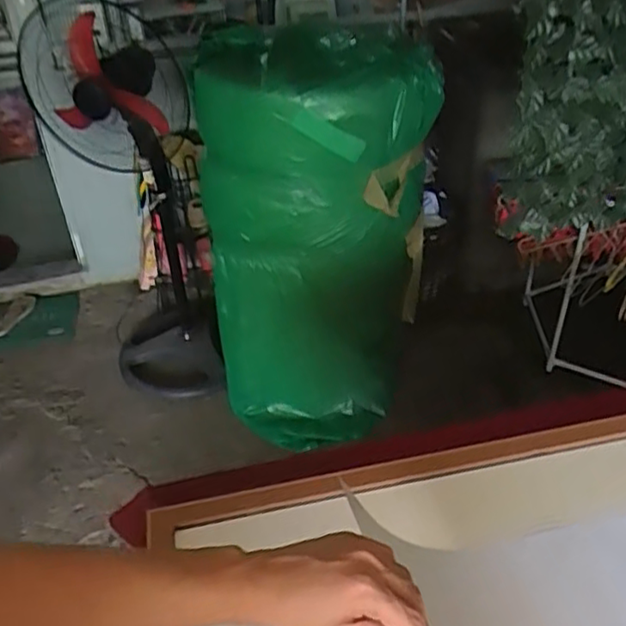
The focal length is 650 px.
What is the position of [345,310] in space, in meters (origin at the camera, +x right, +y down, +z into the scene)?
(0.081, -0.005, 1.640)

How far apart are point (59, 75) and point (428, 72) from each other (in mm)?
1171

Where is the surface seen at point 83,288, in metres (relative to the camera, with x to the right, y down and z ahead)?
(-0.883, -0.094, 2.511)

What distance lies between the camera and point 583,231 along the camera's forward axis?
5.607ft

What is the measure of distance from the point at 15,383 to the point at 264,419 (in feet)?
3.137

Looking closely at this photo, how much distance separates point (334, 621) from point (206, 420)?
1.486 metres

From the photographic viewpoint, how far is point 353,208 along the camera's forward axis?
1496mm

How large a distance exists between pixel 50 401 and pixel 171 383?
0.376m

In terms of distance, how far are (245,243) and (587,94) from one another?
2.833ft

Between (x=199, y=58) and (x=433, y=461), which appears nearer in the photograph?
(x=433, y=461)

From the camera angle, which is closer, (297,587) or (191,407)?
(297,587)

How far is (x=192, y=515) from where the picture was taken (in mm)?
744

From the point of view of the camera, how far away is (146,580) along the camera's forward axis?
0.422 metres

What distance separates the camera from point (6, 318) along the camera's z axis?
94.46 inches

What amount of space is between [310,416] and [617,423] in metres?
1.112

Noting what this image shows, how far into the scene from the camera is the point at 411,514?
0.807 metres

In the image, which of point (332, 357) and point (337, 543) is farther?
point (332, 357)

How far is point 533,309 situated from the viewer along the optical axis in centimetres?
236.8

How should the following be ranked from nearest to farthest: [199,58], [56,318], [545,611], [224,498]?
[545,611] → [224,498] → [199,58] → [56,318]

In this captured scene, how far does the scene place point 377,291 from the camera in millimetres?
1620

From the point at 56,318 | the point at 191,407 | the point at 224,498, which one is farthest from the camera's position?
the point at 56,318

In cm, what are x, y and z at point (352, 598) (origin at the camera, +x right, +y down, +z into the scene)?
(2.6, 19.4, 44.1)

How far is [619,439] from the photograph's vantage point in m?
0.824
